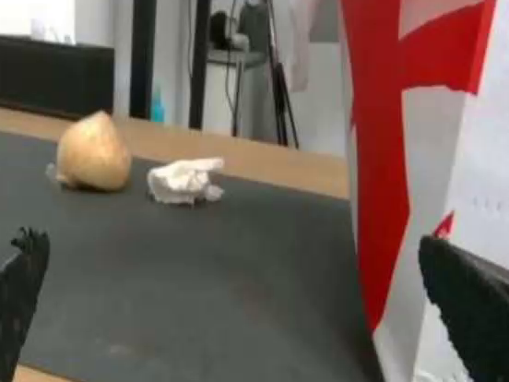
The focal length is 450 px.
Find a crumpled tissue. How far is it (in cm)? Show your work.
Position in the image: (183, 178)
Endpoints: (147, 181), (211, 181)
Size in the image = 211 - 147 = 64 px
Physical size ≈ 6.9 cm
Depth = focal length · physical size / size in the image = 450 · 6.9 / 64 = 48.5 cm
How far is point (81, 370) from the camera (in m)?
0.250
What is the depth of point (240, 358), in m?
0.275
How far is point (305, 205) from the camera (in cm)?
53.1
